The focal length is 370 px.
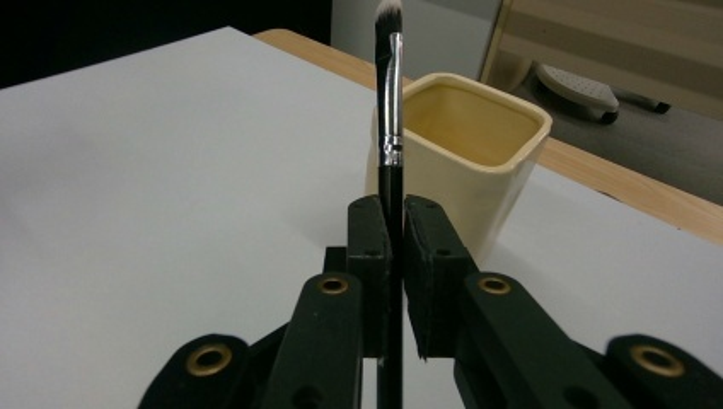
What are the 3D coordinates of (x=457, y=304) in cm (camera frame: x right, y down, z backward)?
(1.9, 2.0, -7.4)

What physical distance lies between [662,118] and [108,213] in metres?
2.207

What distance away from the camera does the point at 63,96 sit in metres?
0.394

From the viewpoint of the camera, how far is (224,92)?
0.422 meters

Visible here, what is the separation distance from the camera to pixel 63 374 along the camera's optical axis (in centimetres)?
19.7

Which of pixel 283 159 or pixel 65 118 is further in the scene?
pixel 65 118

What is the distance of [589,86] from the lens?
5.374 ft

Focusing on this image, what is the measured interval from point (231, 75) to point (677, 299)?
1.579ft

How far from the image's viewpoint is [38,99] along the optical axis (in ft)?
1.269

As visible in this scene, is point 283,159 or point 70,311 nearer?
point 70,311

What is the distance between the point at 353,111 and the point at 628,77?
116.1 centimetres

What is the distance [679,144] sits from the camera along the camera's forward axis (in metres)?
1.588

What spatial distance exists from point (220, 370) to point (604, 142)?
1.871 meters

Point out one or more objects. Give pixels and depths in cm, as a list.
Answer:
- cup [476,145]: 25.0 cm
- brush [389,94]: 9.0 cm

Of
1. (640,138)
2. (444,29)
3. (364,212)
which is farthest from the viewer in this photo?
(640,138)

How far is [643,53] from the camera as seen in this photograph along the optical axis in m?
1.090

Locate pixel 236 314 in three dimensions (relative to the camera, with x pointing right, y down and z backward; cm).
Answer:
(-7.7, 6.8, -22.8)

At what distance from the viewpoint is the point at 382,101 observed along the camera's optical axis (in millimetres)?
91
